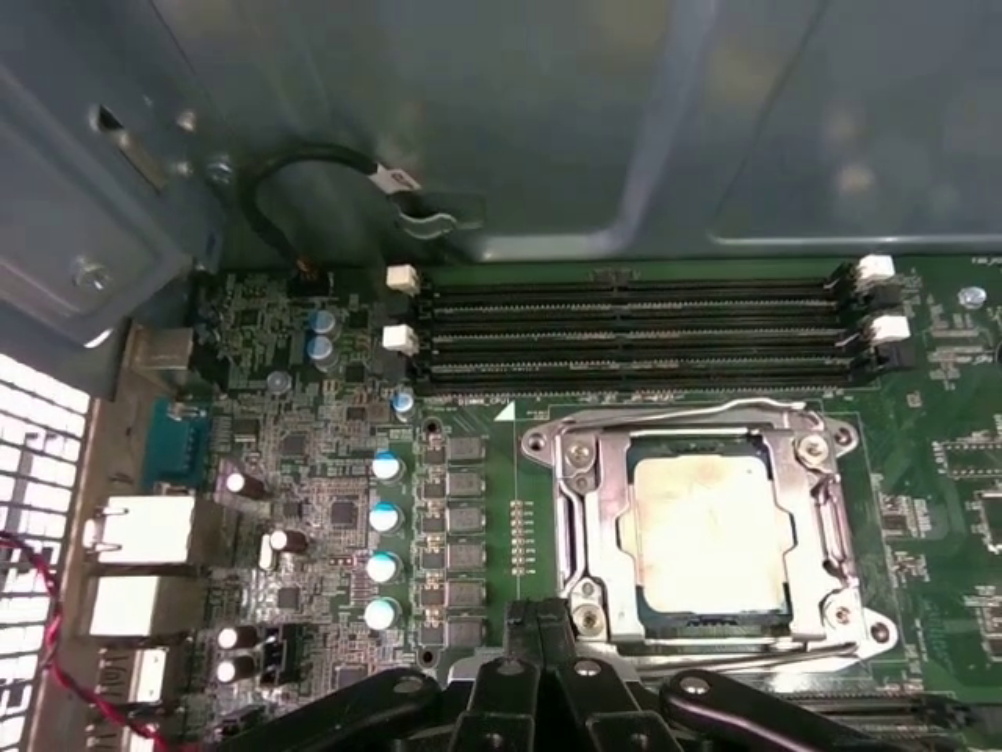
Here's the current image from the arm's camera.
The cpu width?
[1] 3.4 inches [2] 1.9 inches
2
